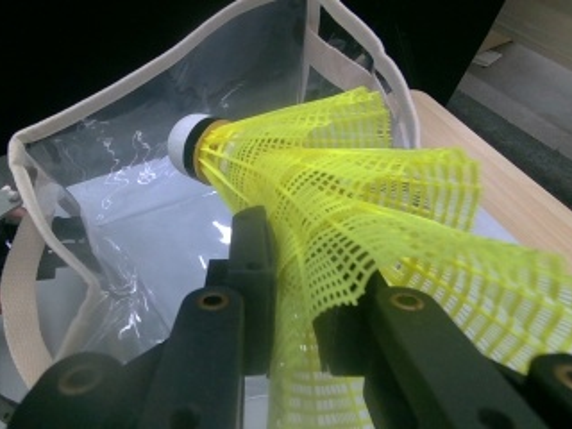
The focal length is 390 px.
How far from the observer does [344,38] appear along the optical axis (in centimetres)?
33.6

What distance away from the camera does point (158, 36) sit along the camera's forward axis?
100.2 cm

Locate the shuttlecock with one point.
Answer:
(338,195)

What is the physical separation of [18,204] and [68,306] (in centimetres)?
16.6

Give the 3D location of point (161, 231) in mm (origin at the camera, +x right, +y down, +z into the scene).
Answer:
(-129, 18, 393)

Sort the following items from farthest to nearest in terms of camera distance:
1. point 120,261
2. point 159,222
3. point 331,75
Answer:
point 159,222 > point 120,261 > point 331,75

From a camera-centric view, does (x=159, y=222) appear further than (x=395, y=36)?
No

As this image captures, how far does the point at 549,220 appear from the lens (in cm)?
44.8

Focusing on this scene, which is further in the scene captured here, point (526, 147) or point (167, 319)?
point (526, 147)

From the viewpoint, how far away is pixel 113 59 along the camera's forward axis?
1014mm

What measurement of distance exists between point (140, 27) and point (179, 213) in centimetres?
78.4

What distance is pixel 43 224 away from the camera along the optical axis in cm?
19.5

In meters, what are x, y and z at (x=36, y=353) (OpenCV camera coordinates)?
(-0.154, 0.086, 0.225)

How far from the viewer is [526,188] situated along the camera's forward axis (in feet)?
1.57

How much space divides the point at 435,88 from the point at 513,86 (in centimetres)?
59.5

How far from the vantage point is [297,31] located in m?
0.31

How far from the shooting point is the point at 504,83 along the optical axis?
1731 millimetres

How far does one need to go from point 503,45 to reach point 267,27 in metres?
2.01
